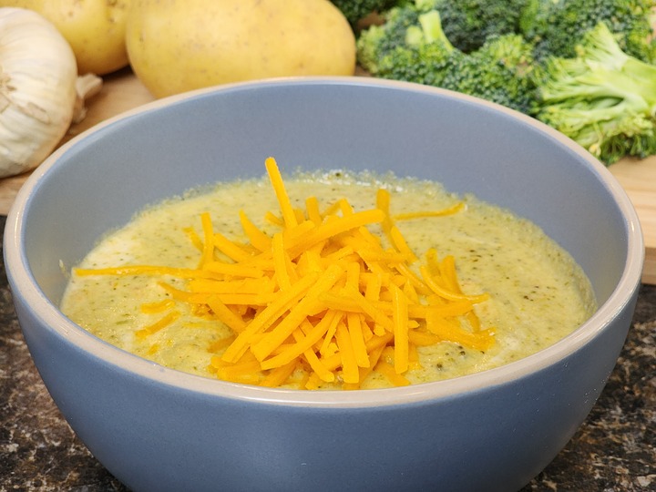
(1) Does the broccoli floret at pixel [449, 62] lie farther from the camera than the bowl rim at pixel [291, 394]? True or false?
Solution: true
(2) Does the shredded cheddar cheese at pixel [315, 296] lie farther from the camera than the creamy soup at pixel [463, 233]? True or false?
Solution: false
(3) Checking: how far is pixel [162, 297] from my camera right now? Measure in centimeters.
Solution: 38.0 cm
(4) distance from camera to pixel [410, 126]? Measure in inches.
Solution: 17.0 in
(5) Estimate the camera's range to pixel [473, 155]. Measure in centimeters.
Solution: 42.5 cm
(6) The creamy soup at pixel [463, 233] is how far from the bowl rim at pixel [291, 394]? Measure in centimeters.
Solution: 13.6 cm
